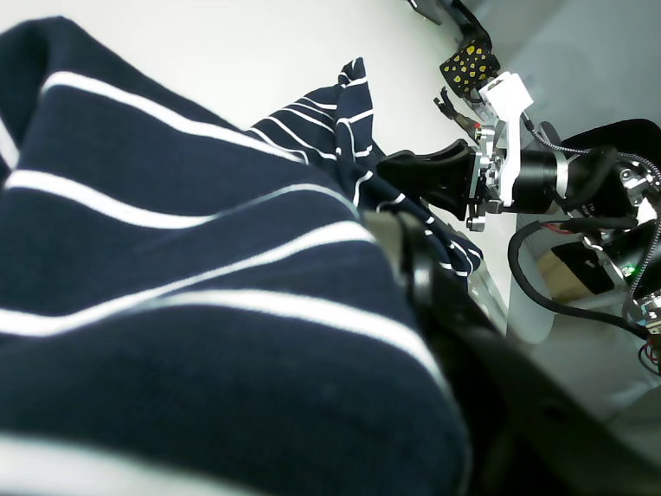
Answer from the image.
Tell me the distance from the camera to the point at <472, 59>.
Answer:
0.99 metres.
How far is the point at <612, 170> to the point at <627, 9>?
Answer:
1.80 metres.
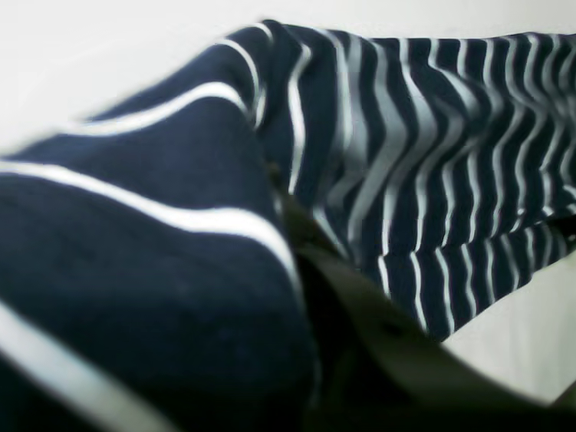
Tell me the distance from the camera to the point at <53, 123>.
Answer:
0.14 metres.
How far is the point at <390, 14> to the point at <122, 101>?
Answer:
0.18 metres.
